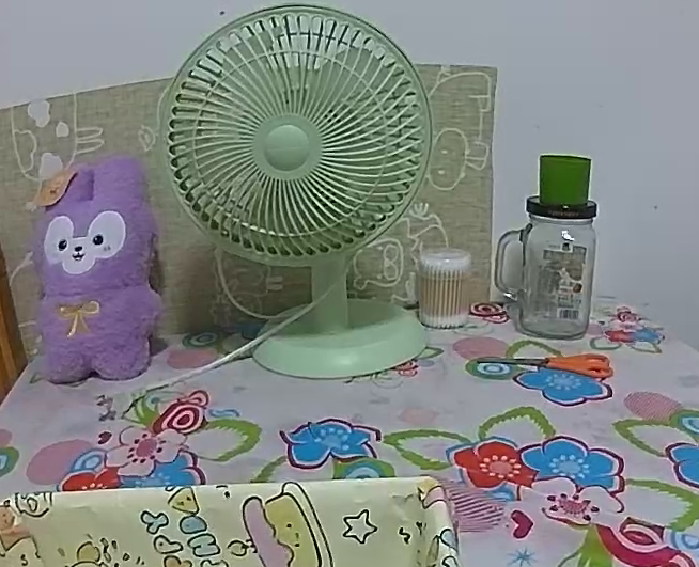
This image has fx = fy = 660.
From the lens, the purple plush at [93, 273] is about 603 millimetres away.
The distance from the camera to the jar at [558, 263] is 632 millimetres.
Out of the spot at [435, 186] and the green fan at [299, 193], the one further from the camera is the spot at [435, 186].
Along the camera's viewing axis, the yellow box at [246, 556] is 256 millimetres out.
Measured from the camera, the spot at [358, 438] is 473 millimetres away.
